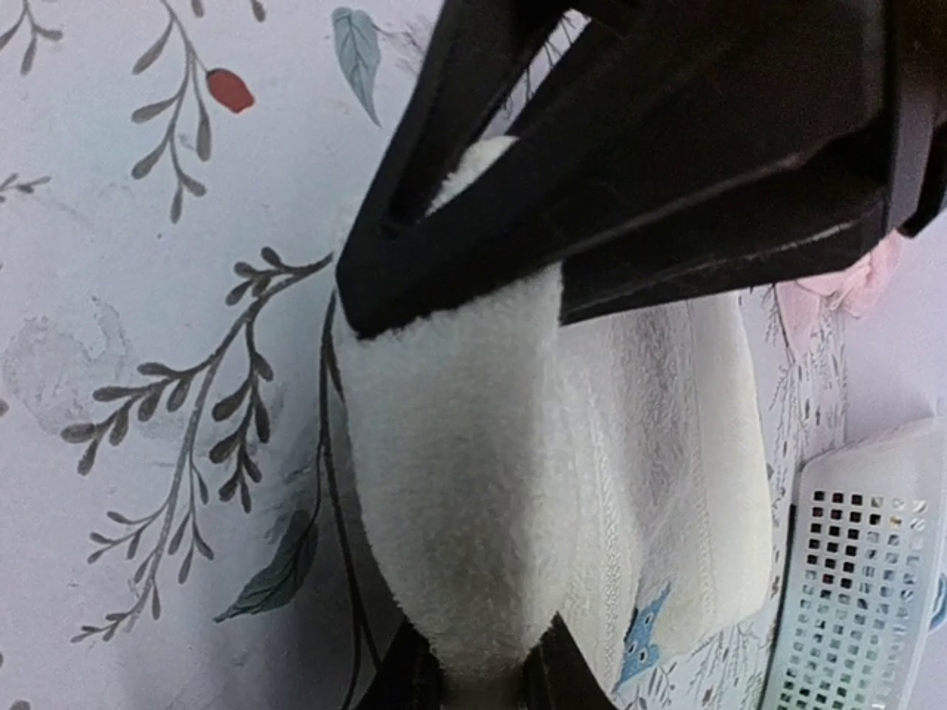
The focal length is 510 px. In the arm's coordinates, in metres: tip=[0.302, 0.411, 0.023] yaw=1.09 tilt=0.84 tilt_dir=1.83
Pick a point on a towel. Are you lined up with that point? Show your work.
Towel: at (551, 469)
Spot straight below the gripper: (439, 589)
Error right in the picture: about -0.008 m, ignoring height (the point only appears right of the landing spot because of the viewpoint)
Error up in the picture: about 0.033 m
Picture right, in the arm's axes = (cos(yaw), sin(yaw)) = (cos(1.09), sin(1.09)) = (0.462, 0.887)
Picture up, in the arm's axes = (-sin(yaw), cos(yaw)) = (-0.887, 0.462)
Move = error right * picture right + error up * picture up = -0.008 * (0.462, 0.887) + 0.033 * (-0.887, 0.462) = (-0.033, 0.008) m
New position = tip + move = (0.302, 0.411) + (-0.033, 0.008) = (0.269, 0.419) m
Length of the move = sqrt((-0.033)^2 + 0.008^2) = 0.034 m
Lined up (within 0.02 m)? 0.034 >= 0.02, so no
